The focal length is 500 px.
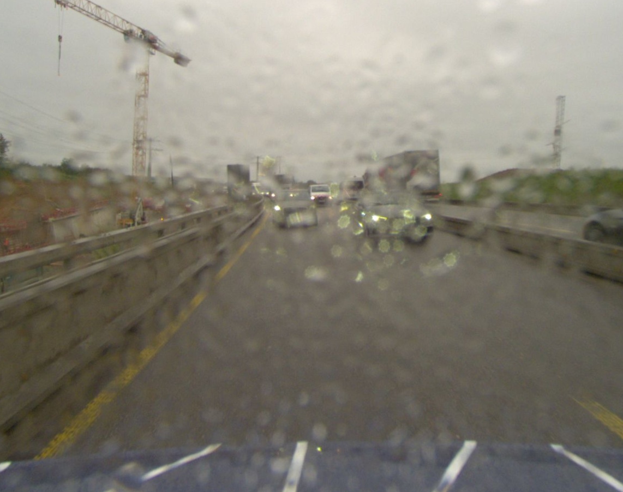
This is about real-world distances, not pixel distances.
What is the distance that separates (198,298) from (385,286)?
3.02 meters

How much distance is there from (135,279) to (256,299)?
2.25 m

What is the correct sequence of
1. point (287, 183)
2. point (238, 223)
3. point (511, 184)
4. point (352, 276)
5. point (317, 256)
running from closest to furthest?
1. point (352, 276)
2. point (317, 256)
3. point (238, 223)
4. point (511, 184)
5. point (287, 183)

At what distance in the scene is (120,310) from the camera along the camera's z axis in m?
5.42

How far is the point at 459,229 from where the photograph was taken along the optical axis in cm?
1456

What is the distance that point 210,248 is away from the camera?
1085 cm

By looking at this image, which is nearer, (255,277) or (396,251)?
(255,277)

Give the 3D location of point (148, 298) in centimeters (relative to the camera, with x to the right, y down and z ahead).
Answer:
(-210, 66, 643)

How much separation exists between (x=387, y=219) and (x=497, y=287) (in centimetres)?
588

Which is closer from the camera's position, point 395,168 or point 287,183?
point 395,168

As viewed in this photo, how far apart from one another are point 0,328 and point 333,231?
14.7 metres

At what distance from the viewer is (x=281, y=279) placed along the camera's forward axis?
910 cm

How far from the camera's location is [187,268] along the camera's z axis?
28.3 ft

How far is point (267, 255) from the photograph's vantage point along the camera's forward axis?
12467 millimetres

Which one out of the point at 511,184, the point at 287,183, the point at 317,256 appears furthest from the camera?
the point at 287,183

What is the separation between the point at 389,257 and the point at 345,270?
181cm

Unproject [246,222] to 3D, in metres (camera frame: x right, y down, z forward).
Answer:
(-2.48, -0.91, 18.71)

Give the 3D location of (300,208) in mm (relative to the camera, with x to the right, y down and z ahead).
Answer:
(-467, -1499, 19182)

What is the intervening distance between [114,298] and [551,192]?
3811 centimetres

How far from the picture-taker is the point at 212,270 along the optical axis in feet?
33.8

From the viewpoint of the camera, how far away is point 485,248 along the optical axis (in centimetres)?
1259

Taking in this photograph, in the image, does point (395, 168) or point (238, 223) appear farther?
point (395, 168)

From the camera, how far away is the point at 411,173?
34.2 metres
